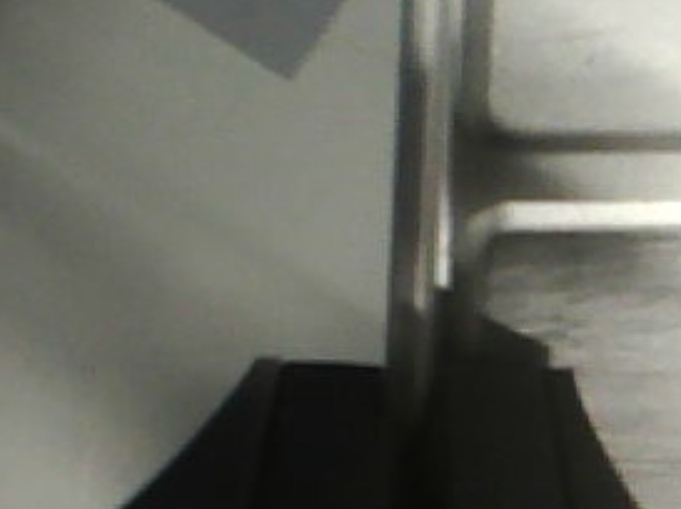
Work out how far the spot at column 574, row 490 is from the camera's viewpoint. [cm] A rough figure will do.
9
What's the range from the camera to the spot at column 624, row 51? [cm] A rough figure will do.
14
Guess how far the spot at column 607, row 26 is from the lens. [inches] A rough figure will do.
6
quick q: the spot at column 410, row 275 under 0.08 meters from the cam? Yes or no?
no
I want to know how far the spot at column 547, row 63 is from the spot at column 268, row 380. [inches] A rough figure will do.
2
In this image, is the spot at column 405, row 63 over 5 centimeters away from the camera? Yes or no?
yes
